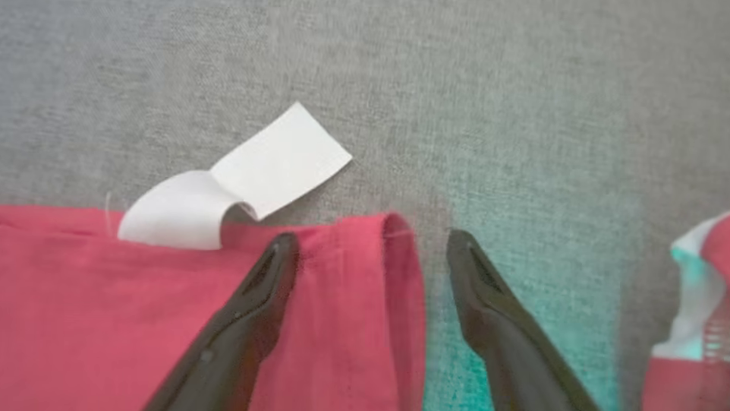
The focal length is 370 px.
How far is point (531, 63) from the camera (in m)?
0.126
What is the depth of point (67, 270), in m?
0.094
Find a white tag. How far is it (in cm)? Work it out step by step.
Pixel: (285, 161)
Endpoints: (145, 243), (325, 130)
Size in pixels = √((325 - 145)² + (243 - 130)²) = 213 px
Physical size ≈ 5.7 cm
Distance from the camera = focal length × physical size / size in pixels = 370 × 5.7 / 213 = 9.9 cm
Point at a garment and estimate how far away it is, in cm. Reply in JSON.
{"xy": [42, 317], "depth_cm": 9.1}
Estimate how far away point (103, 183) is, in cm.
10.5
